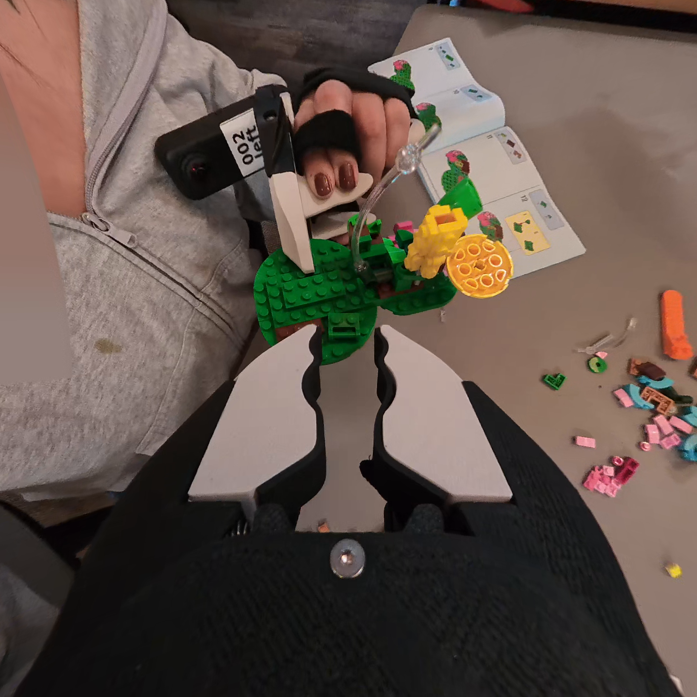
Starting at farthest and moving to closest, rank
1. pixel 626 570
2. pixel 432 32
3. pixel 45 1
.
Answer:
1. pixel 432 32
2. pixel 626 570
3. pixel 45 1

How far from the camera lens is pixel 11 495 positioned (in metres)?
0.388

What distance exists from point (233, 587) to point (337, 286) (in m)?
0.133

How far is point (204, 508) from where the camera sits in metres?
0.061

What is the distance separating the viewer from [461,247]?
5.73 inches

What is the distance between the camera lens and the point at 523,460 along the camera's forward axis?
0.229 feet

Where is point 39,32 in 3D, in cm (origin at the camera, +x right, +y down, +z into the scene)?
(-20.0, -20.4, 19.7)

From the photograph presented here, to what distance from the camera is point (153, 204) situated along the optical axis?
0.247 metres

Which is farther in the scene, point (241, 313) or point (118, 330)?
point (241, 313)

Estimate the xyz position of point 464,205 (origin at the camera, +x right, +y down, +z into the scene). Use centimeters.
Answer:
(4.9, -6.0, 12.7)

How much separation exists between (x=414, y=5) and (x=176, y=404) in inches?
86.39

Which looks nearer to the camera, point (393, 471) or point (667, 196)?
point (393, 471)

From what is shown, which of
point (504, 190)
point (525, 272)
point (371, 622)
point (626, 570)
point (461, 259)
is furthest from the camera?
point (504, 190)

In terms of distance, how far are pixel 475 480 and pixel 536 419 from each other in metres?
0.282

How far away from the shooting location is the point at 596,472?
27.5cm

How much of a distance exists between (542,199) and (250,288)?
359mm

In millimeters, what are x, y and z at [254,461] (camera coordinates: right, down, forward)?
(-22, 26, 70)

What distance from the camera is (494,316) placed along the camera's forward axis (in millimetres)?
328

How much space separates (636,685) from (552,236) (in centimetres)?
40.0

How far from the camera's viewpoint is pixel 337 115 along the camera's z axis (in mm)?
165

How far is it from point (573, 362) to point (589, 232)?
0.509 ft

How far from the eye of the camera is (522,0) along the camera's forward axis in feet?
1.483
